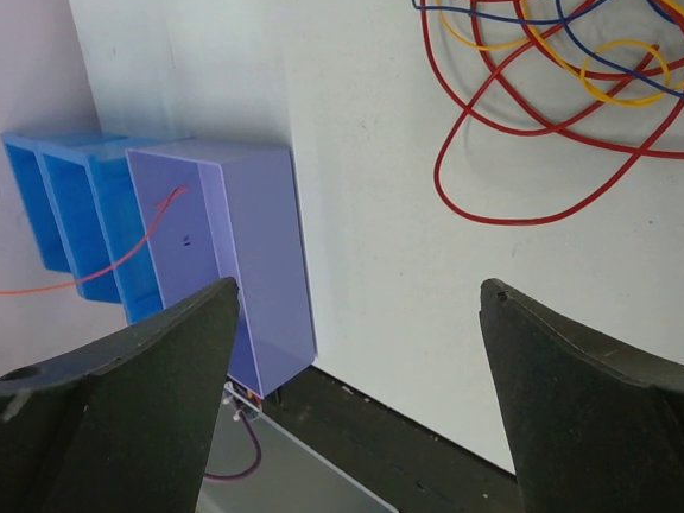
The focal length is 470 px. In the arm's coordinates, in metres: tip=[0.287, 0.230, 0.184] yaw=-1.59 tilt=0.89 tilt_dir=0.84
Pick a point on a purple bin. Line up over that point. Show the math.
Purple bin: at (233, 226)
Where the gripper would land: (558, 188)
Error right in the image ≈ -0.221 m
Error up in the image ≈ -0.054 m
Image right, in the arm's axes = (cos(yaw), sin(yaw)) = (cos(-1.59), sin(-1.59)) = (-0.019, -1.000)
Image up, in the arm's axes = (-sin(yaw), cos(yaw)) = (1.000, -0.019)
Move = error right × image right + error up × image up = -0.221 × (-0.019, -1.000) + (-0.054) × (1.000, -0.019) = (-0.050, 0.222) m
Target = tip + move = (0.287, 0.230) + (-0.050, 0.222) = (0.237, 0.452) m
Distance to move = √((-0.050)² + 0.222²) = 0.228 m
Lined up before the move (within 0.02 m)? 0.228 ≥ 0.02, so no
